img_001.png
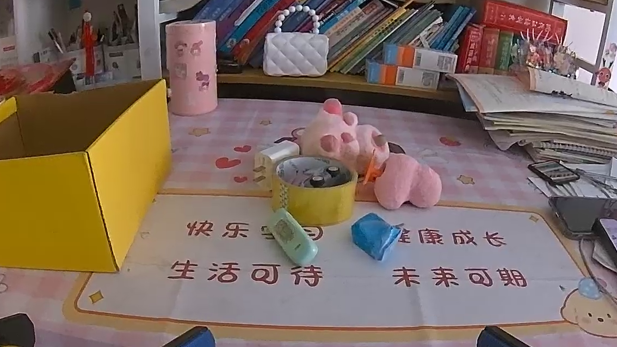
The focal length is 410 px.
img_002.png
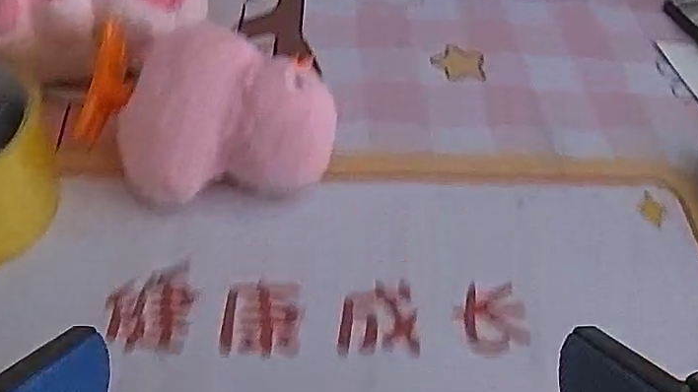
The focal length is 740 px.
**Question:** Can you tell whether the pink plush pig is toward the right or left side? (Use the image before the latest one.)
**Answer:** right

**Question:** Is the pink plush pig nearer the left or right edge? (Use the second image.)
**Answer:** left

